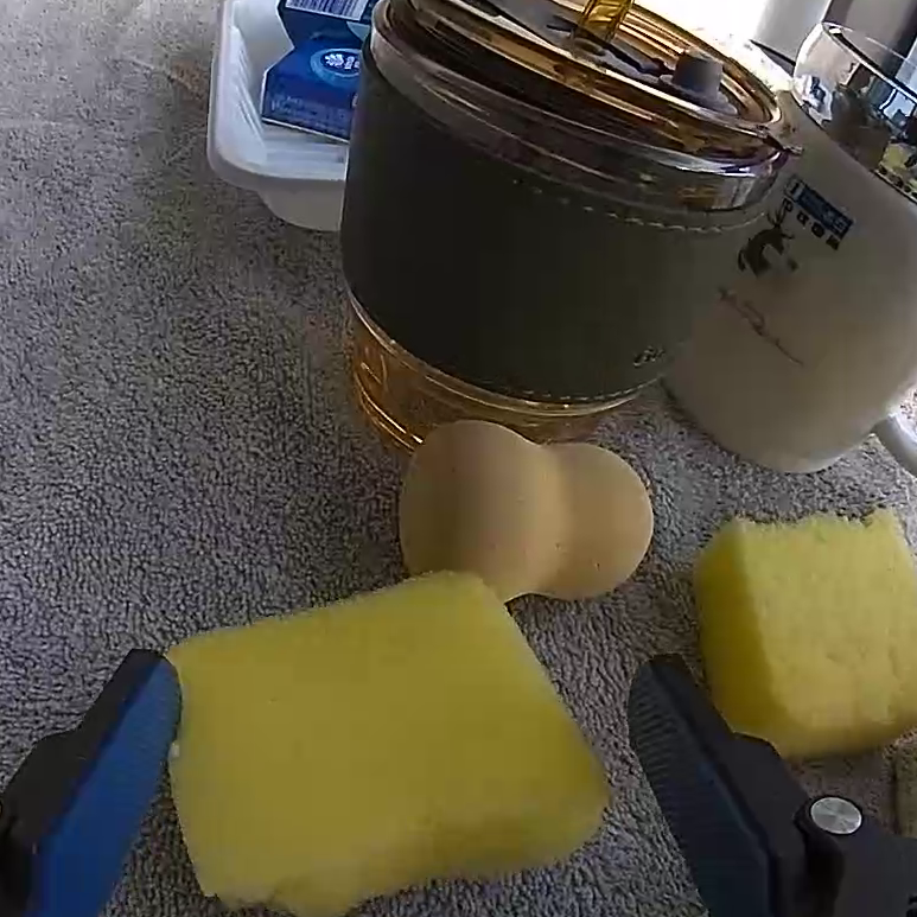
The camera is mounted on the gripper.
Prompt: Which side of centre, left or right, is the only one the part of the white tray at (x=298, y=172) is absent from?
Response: right

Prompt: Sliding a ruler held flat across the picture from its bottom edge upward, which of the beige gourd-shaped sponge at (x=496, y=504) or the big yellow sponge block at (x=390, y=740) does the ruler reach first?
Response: the big yellow sponge block

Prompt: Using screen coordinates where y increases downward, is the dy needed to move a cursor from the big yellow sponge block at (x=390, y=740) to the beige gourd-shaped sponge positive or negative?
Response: negative

